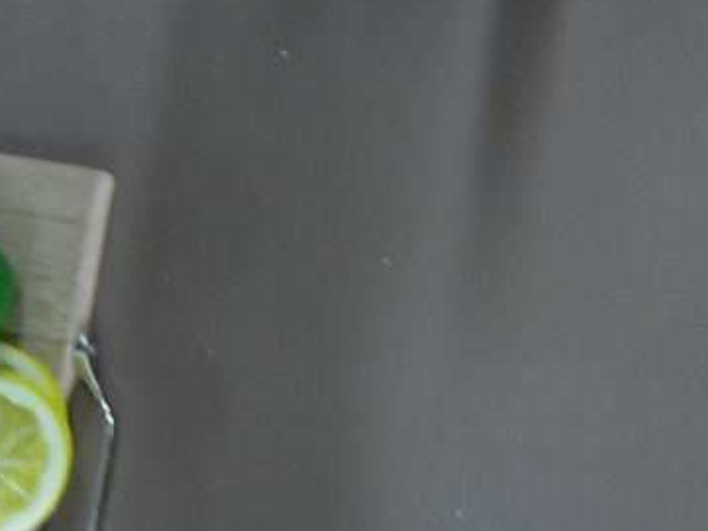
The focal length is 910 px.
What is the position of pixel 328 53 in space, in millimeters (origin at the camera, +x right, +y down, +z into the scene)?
(-10, -82, 351)

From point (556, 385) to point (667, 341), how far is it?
47 millimetres

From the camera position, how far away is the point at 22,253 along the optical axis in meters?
0.35

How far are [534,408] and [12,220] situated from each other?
207 millimetres

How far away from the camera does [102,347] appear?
36.1 cm

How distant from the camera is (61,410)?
33.7cm

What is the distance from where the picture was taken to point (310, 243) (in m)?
0.35

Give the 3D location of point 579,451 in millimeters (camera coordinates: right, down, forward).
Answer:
(87, 72, 348)

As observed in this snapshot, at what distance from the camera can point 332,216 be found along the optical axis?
352 mm

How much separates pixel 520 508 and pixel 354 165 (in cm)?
14.7

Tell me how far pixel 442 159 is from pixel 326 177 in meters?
0.04

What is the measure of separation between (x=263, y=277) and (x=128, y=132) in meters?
0.08

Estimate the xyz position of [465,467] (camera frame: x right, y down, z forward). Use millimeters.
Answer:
(43, 77, 351)

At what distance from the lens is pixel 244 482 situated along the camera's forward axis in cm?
35.8

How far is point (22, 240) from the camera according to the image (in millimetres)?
346

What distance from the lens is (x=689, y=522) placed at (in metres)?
0.34

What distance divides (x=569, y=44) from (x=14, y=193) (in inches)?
8.50

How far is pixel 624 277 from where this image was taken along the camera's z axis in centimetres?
34.4
